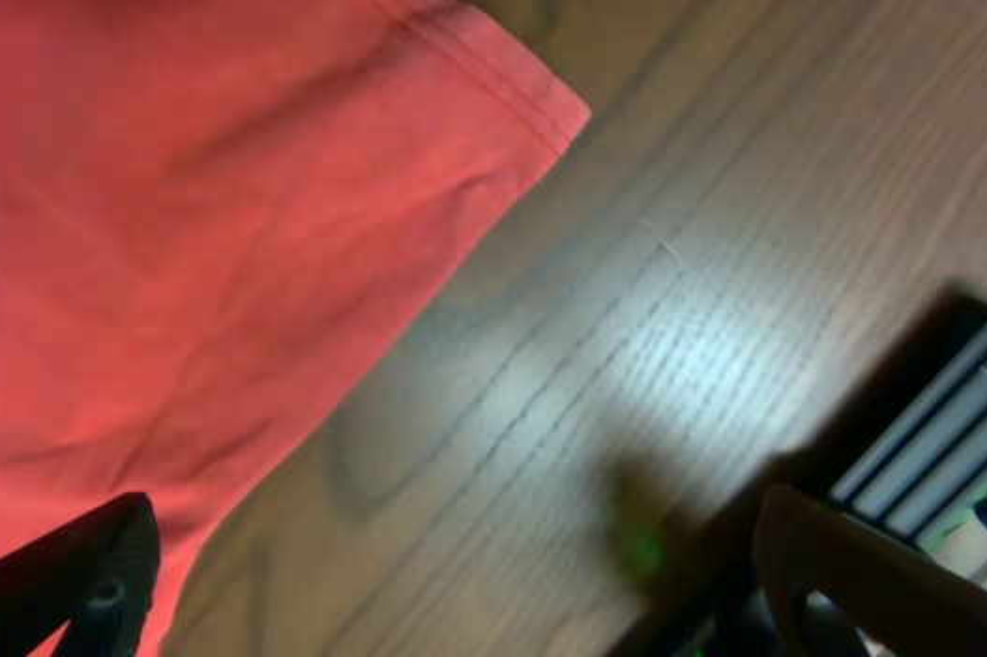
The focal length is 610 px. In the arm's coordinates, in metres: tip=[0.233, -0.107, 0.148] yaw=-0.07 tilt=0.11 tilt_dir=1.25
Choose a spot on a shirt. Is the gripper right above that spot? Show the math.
Shirt: at (102, 227)
Going straight down, the gripper lands at: (442, 277)
Gap right in the image ≈ -0.136 m
Gap up in the image ≈ 0.021 m
Image right, in the arm's axes = (cos(yaw), sin(yaw)) = (cos(-0.07), sin(-0.07)) = (0.998, -0.070)
Image up, in the arm's axes = (-sin(yaw), cos(yaw)) = (0.070, 0.998)
Move = gap right × image right + gap up × image up = -0.136 × (0.998, -0.070) + 0.021 × (0.070, 0.998) = (-0.134, 0.030) m
Target = tip + move = (0.233, -0.107) + (-0.134, 0.030) = (0.099, -0.077) m
Length of the move = √((-0.134)² + 0.030²) = 0.137 m
Lined up (within 0.02 m)? 0.137 ≥ 0.02, so no
